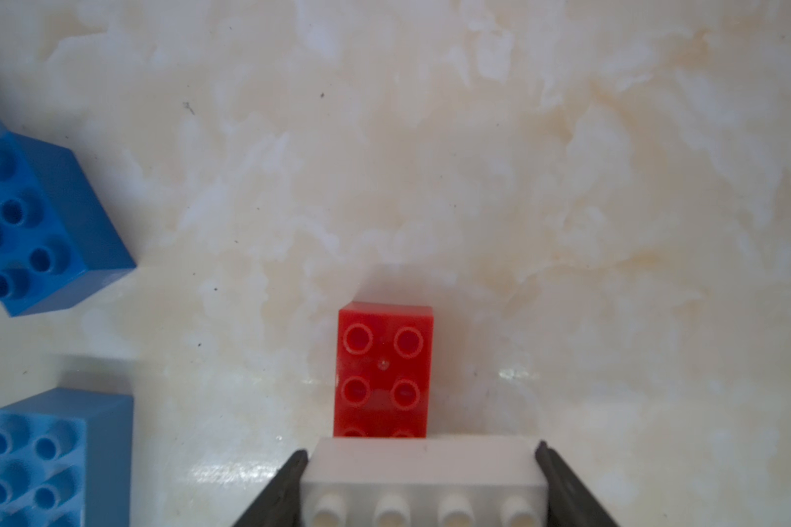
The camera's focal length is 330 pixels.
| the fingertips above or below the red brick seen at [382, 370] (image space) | below |
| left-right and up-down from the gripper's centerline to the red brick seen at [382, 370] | 1 centimetre left, 2 centimetres up |
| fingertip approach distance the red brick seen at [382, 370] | 2 centimetres |
